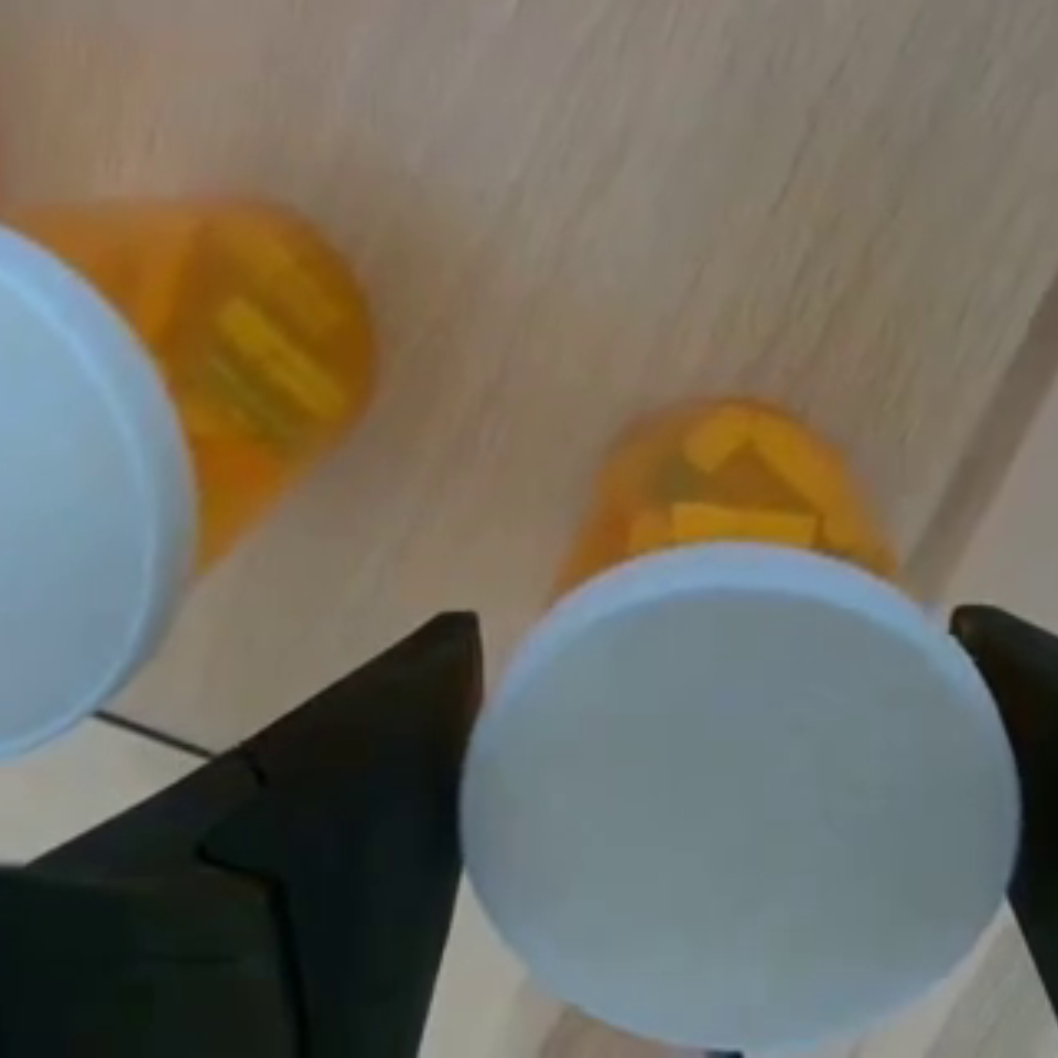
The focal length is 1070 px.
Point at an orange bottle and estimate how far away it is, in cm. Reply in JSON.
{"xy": [742, 762], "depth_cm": 8.1}
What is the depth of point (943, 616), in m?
0.20
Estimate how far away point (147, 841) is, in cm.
6.1
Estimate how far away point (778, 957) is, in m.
0.09
